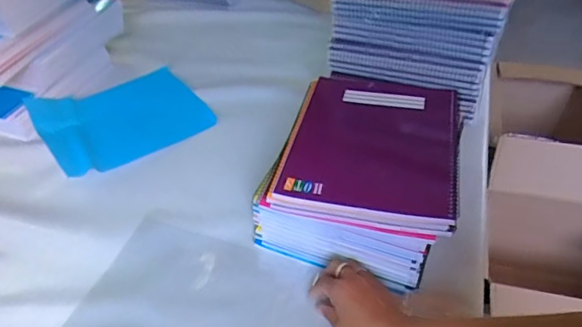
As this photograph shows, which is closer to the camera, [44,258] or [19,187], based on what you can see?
[44,258]

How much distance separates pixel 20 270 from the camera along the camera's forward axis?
0.610 meters

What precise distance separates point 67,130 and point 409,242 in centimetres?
59.5

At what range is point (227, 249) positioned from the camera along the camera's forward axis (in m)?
0.622

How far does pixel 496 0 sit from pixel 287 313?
494mm

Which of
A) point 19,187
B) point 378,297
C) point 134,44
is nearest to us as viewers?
point 378,297

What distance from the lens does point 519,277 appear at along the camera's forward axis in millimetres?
1273

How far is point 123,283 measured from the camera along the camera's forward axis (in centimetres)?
56.3

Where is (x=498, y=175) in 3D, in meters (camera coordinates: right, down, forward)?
(0.488, 0.028, 1.108)

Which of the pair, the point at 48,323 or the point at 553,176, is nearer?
the point at 48,323

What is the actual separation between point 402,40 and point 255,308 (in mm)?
456

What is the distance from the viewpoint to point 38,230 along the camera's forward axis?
2.135ft

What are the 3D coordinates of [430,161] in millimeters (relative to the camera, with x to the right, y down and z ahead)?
(246, -3, 831)

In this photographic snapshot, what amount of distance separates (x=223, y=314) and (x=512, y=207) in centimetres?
86.3

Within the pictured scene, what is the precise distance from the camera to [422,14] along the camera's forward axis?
0.679m

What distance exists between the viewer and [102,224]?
65.5 centimetres

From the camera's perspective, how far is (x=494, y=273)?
4.258 ft

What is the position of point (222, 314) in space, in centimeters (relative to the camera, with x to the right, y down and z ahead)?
(-8.0, 17.5, 54.6)

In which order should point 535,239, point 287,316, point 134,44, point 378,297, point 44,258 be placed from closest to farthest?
1. point 378,297
2. point 287,316
3. point 44,258
4. point 134,44
5. point 535,239

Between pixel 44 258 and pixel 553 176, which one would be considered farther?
pixel 553 176

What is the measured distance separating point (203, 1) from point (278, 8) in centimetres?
18.4

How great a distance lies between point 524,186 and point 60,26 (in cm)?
103.3

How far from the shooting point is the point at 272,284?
59.0cm
